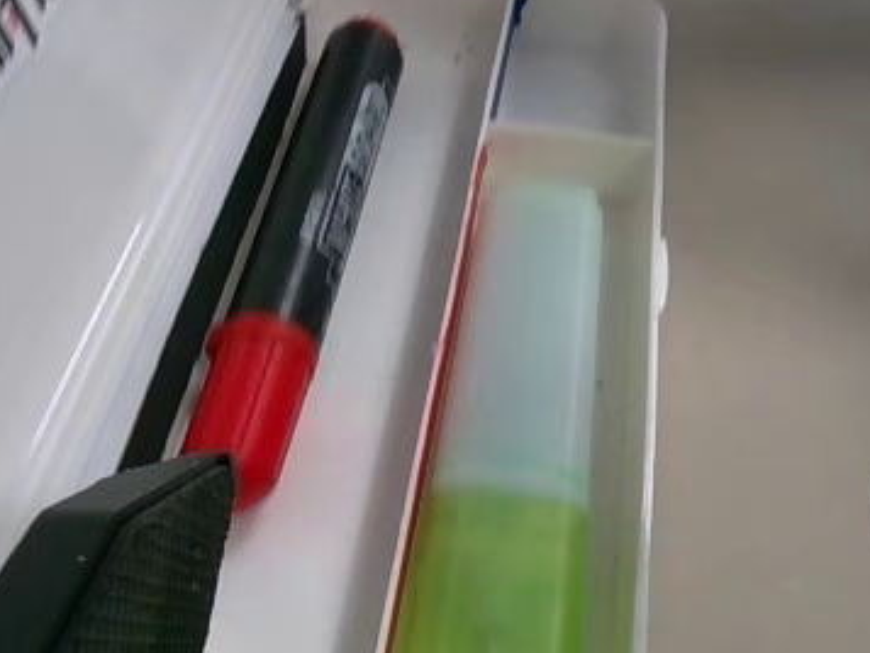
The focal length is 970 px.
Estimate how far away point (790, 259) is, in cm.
21.3
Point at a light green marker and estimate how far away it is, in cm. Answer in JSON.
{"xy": [512, 478], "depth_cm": 15.8}
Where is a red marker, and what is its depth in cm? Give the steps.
Pixel: (291, 254)
Opposite edges: (251, 247), (339, 277)
Span in pixels = sqrt((339 - 251)^2 + (277 - 247)^2) = 93 px
True span: about 1.6 cm
Depth = focal length * true span / span in pixels = 970 * 1.6 / 93 = 16.7 cm
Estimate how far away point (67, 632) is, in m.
0.065
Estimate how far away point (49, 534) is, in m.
0.074
